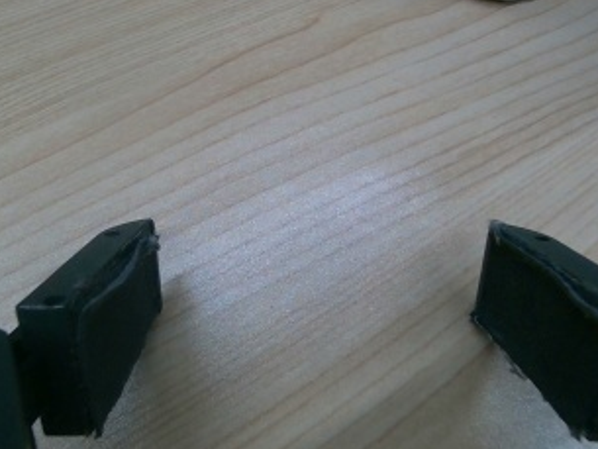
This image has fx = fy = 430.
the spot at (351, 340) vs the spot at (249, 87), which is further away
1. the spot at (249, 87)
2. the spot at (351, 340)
1
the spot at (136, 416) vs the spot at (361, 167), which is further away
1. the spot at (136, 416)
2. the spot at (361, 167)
2
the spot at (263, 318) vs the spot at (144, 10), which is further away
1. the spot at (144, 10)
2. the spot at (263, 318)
1
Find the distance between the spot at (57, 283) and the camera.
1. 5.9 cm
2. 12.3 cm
1
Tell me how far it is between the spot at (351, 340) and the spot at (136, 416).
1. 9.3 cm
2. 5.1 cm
2
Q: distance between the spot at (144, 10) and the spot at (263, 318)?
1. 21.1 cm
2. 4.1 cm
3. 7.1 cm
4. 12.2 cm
4
